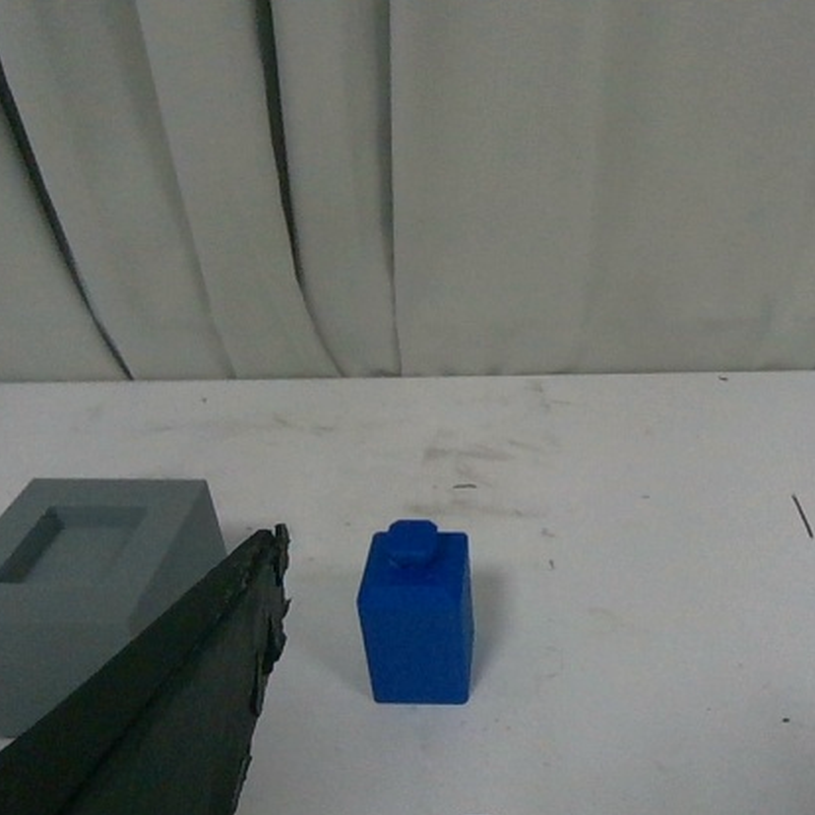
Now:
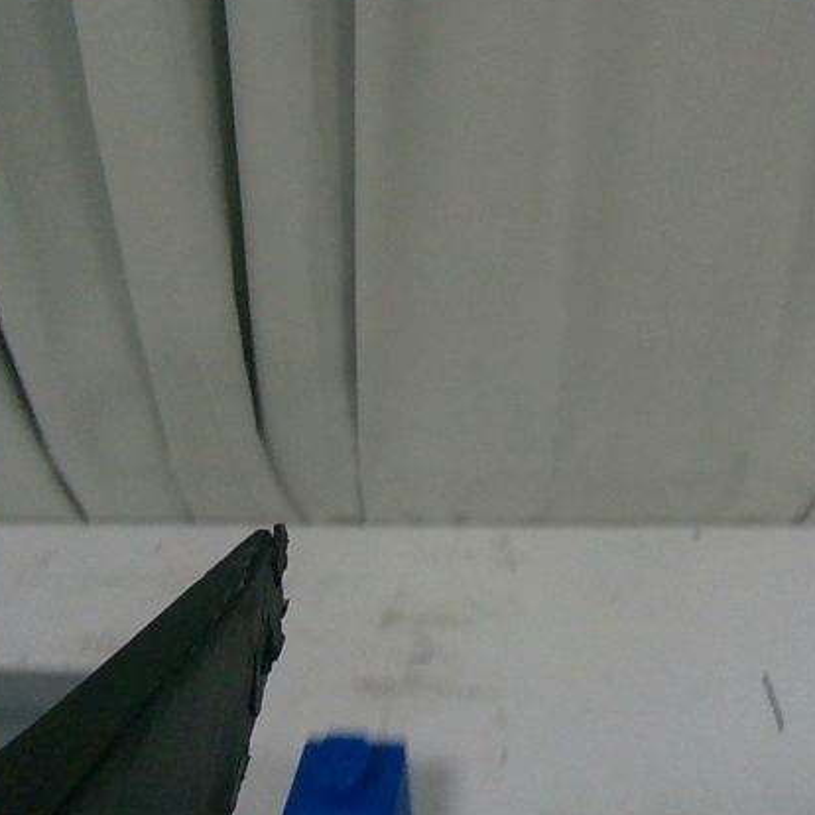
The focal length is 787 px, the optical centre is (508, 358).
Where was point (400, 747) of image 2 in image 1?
[464, 535]
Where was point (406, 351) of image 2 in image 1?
[443, 191]
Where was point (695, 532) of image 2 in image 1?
[723, 376]
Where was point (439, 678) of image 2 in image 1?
[485, 501]
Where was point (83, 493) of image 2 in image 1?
[128, 347]
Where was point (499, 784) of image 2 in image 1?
[548, 585]
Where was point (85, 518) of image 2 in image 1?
[130, 373]
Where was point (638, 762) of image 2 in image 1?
[678, 566]
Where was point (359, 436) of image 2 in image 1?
[396, 282]
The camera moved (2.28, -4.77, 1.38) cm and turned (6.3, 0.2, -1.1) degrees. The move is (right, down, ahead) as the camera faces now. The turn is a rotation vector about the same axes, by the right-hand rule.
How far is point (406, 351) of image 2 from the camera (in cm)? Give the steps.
Same point in image 1: (443, 191)
Lens distortion: small
Without the rotation = (443, 191) rotated by (-6.3, -0.2, 1.1) degrees = (444, 278)
Disparity in y = 278 - 351 = -73 px
Pixels from centre = 278 - 358 = -80 px
Depth = (focal length × move down - pixels from centre × move ahead) / disparity = (787 × (-4.77) - (-80) × 1.38) / (-73) = (-3753.99 - (-110.4)) / (-73) = -3643.59 / (-73) = 49.9 cm
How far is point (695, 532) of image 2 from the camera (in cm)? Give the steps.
Same point in image 1: (723, 376)
Lens distortion: small
Without the rotation = (723, 376) rotated by (-6.3, -0.2, 1.1) degrees = (721, 467)
Disparity in y = 467 - 532 = -65 px
Pixels from centre = 467 - 358 = 109 px
Depth = (focal length × move down - pixels from centre × move ahead) / disparity = (787 × (-4.77) - 109 × 1.38) / (-65) = (-3753.99 - 150.42) / (-65) = -3904.41 / (-65) = 60.1 cm
